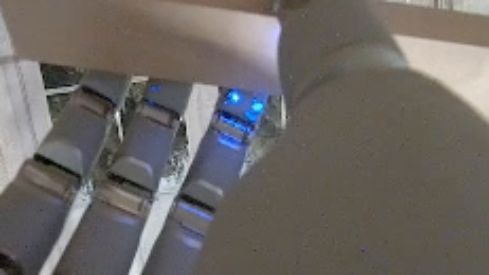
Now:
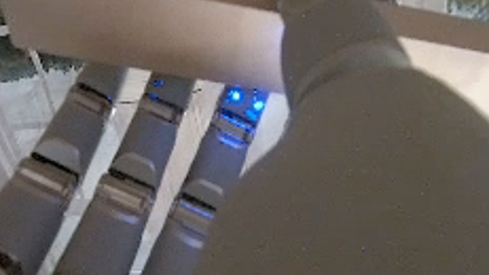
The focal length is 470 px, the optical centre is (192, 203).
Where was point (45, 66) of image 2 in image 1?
out of view
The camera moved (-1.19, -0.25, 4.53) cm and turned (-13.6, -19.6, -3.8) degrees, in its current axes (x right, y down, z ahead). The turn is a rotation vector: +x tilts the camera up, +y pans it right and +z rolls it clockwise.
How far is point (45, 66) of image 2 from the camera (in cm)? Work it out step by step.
Match in image 1: out of view, so can't triangulate
Depth ≈ 60.3 cm
